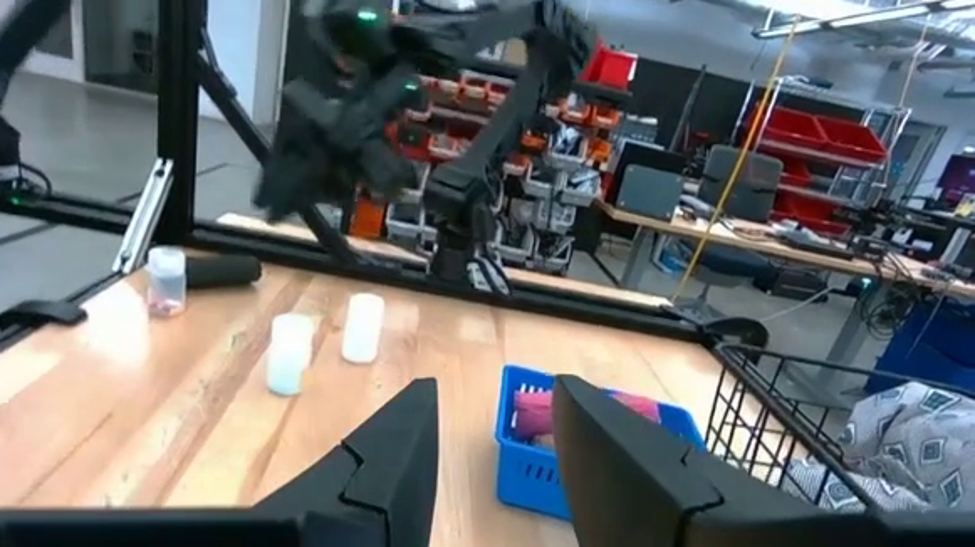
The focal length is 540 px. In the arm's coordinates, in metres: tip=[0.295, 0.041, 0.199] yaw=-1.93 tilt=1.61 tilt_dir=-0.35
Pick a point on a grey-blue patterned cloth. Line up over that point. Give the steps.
Grey-blue patterned cloth: pixel (905, 438)
Where the gripper would land: below the image
Offset right in the image ≈ 0.326 m
Offset up in the image ≈ 0.224 m
Image right, in the arm's axes = (cos(yaw), sin(yaw)) = (cos(-1.93), sin(-1.93)) = (-0.352, -0.936)
Image up, in the arm's axes = (-sin(yaw), cos(yaw)) = (0.936, -0.352)
Move = offset right · image right + offset up · image up = 0.326 · (-0.352, -0.936) + 0.224 · (0.936, -0.352) = (0.095, -0.384) m
Goal = tip + move = (0.295, 0.041) + (0.095, -0.384) = (0.390, -0.343) m
Length of the move = √(0.095² + (-0.384)²) = 0.396 m
Lined up before moving (within 0.02 m)? 0.396 ≥ 0.02, so no
